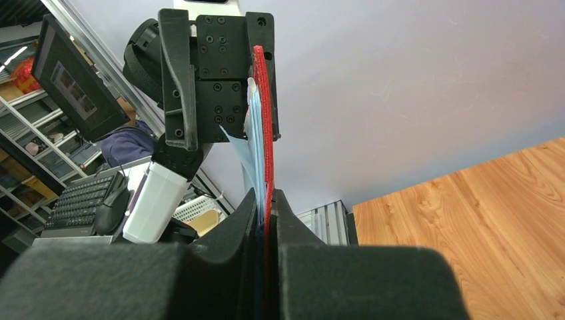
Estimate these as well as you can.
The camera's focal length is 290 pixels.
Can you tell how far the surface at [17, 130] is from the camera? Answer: Approximately 3.31 m.
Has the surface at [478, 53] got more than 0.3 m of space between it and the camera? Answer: Yes.
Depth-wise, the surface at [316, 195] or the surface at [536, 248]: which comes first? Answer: The surface at [536, 248].
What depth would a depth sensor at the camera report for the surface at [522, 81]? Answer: Approximately 0.59 m.
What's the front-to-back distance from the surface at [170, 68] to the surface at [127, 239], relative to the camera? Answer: Approximately 0.25 m.
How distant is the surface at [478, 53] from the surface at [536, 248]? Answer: Approximately 0.37 m.
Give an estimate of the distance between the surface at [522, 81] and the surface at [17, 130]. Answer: Approximately 4.49 m.
